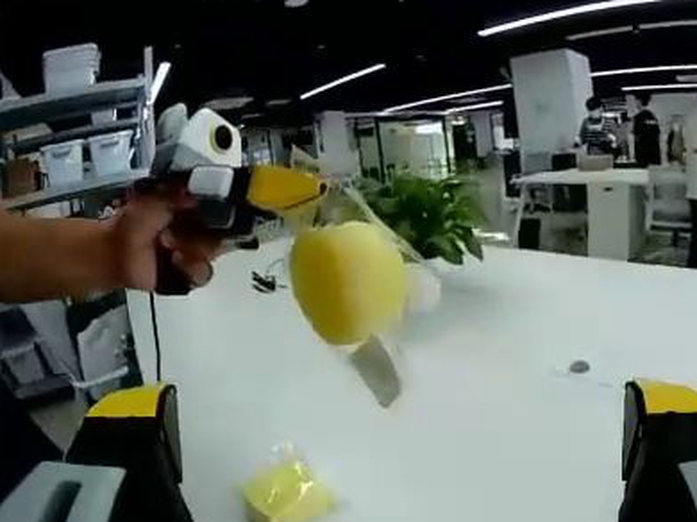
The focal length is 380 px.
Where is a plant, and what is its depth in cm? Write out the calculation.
Pixel: (431, 213)
Opposite edges: (422, 255), (427, 179)
Span in the image = √((427 - 422)² + (255 - 179)²) = 76 px
Actual span ≈ 17.3 cm
Distance from the camera = focal length × actual span / span in the image = 380 × 17.3 / 76 = 86.5 cm
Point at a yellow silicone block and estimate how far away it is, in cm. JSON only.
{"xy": [285, 497], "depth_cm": 32.3}
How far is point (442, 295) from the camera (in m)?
0.962
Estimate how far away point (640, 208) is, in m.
2.760
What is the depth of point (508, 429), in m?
0.451
